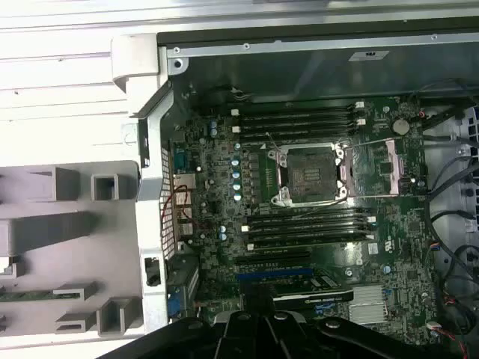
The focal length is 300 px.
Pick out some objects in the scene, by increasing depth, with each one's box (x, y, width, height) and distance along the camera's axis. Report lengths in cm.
1. black cable: [424, 163, 55, 122]; 30.7 cm
2. black cable: [407, 78, 72, 27]; 33.0 cm
3. silver heatsink: [349, 285, 39, 40]; 34.9 cm
4. black cable: [444, 245, 35, 35]; 35.4 cm
5. green computer motherboard: [170, 97, 266, 247]; 35.8 cm
6. black cable: [442, 275, 37, 25]; 35.8 cm
7. black cable: [431, 210, 44, 13]; 37.0 cm
8. black cable: [421, 101, 54, 30]; 37.3 cm
9. black cable: [423, 135, 56, 13]; 37.3 cm

